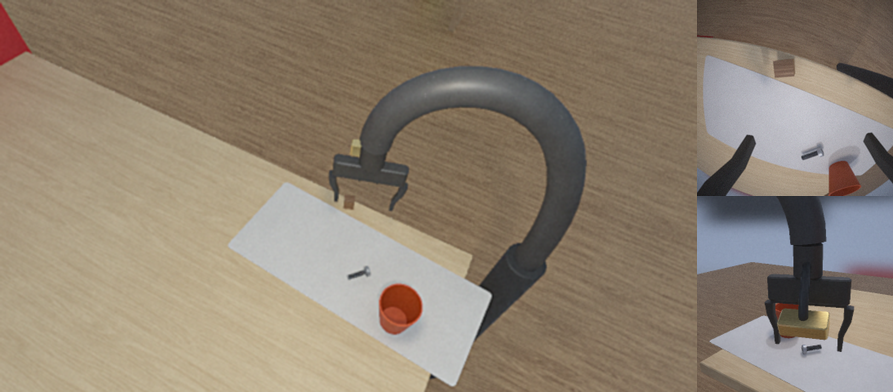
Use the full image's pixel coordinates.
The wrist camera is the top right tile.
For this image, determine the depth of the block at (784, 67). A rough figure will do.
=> around 0.13 m
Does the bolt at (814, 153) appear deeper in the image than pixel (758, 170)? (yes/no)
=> no
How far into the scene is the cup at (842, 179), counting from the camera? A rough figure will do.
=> around 0.18 m
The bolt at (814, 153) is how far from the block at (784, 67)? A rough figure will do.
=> around 0.18 m
